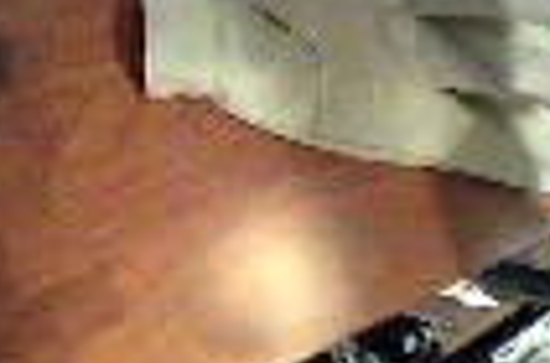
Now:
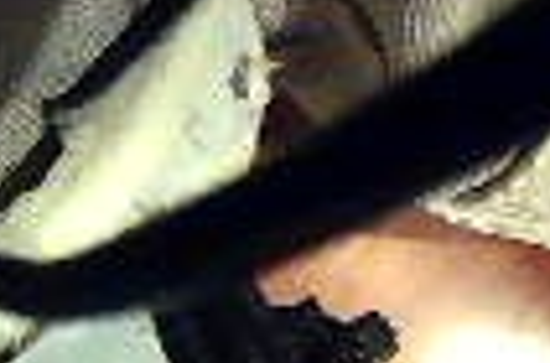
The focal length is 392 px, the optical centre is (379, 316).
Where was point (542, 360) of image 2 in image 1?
[297, 270]
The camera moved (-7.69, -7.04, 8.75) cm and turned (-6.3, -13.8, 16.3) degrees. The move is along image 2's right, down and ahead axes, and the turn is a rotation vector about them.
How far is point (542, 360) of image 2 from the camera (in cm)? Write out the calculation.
Same point in image 1: (297, 270)
Lens distortion: too large to triangulate
Depth ≈ 17.0 cm
